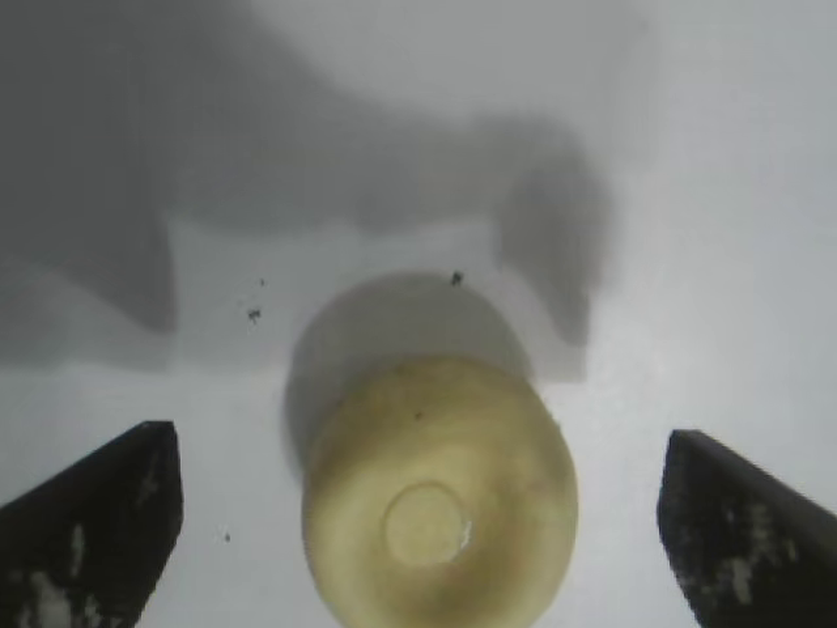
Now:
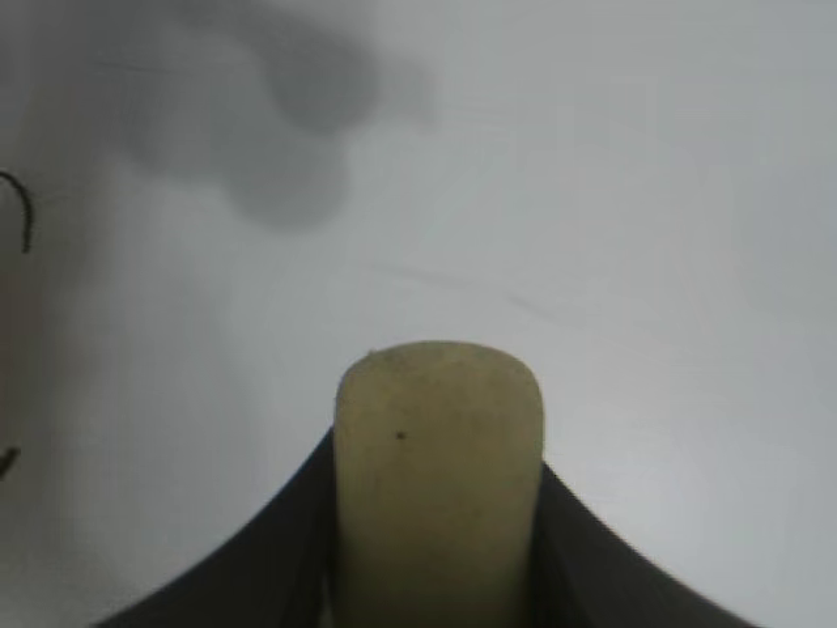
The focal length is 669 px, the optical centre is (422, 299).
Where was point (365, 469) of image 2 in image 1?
moved
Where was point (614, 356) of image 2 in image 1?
[591, 40]
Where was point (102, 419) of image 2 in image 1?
out of view
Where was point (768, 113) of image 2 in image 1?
out of view
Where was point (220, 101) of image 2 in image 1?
out of view
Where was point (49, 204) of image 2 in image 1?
out of view
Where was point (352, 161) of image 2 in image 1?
out of view
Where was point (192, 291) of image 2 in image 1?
out of view
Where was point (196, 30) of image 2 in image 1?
out of view
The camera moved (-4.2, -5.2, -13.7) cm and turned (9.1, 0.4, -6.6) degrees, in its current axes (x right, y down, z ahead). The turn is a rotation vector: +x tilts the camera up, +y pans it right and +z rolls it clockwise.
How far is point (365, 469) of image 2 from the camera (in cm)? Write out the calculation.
Same point in image 1: it moved, so can't triangulate
Estimated depth ≈ 9.1 cm
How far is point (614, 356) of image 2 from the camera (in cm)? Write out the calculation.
Same point in image 1: (591, 40)
Lens distortion: small
Corrected for the turn = (591, 40) rotated by (-9.1, -0.4, 6.6) degrees = (600, 176)
Shift in y = 176 − 356 = -180 px
Pixels from centre = 176 − 299 = -123 px
Depth = (focal length × move down − pixels from centre × move ahead) / shift = (669 × (-5.2) − (-123) × (-13.7)) / (-180) = (-3478.8 − 1685.1) / (-180) = -5163.9 / (-180) = 28.7 cm
